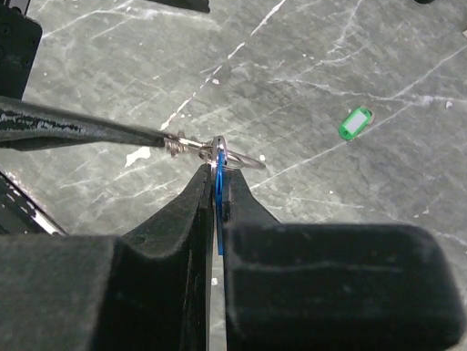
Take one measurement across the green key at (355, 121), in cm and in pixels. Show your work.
True size ≈ 5.1 cm
Edge pixels: (341, 136), (368, 109)
Size in pixels = √((368 - 341)² + (136 - 109)²) = 38 px
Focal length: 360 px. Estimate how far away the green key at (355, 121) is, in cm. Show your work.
Depth = focal length × true size / size in pixels = 360 × 5.1 / 38 = 48.3 cm
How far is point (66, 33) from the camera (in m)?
0.44
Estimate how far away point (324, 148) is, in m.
0.46
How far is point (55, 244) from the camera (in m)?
0.03
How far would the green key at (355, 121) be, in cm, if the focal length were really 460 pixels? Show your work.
Depth = focal length × true size / size in pixels = 460 × 5.1 / 38 = 61.7 cm
